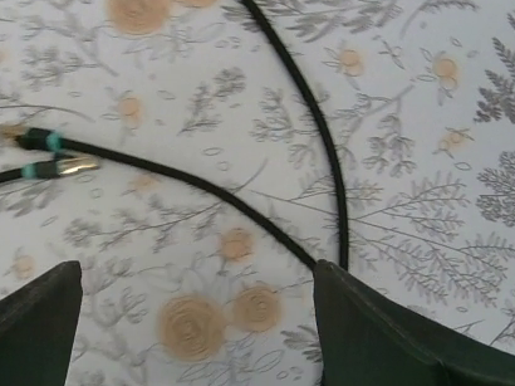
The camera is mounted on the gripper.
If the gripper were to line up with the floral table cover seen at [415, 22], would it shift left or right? Right
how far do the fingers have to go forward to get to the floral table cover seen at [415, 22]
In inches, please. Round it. 8 inches
